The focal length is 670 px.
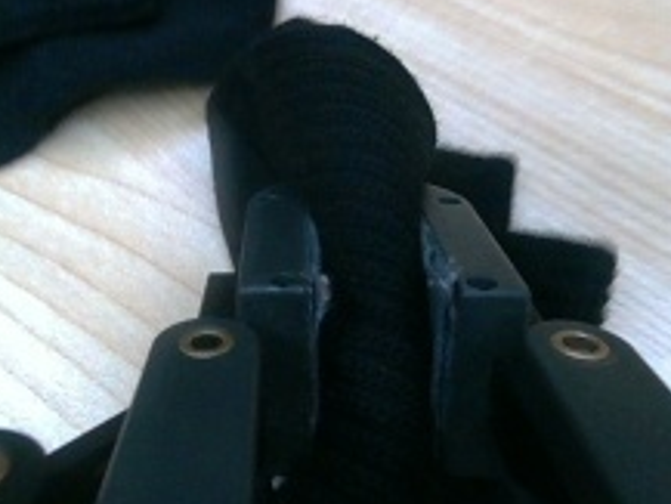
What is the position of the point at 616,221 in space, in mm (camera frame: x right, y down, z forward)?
(51, -6, 128)

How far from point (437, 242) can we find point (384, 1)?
8.1 cm

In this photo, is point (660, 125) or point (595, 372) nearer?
point (595, 372)

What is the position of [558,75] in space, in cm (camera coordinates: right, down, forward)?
(4.5, -3.6, 13.9)

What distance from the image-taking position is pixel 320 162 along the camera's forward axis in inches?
3.65

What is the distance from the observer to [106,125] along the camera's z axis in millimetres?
134

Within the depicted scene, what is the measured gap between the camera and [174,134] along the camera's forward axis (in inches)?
5.24

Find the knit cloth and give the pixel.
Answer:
(338, 119)

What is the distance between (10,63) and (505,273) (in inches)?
4.09

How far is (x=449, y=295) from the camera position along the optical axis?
77 mm

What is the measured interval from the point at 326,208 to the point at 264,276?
1.8cm

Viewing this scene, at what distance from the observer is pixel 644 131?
13.4 centimetres

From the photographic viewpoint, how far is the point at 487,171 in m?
0.122

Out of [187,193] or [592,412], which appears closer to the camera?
[592,412]

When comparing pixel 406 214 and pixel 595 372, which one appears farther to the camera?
pixel 406 214

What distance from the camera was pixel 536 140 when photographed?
0.133 meters

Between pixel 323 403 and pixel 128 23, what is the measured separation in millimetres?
88

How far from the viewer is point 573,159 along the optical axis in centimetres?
13.2
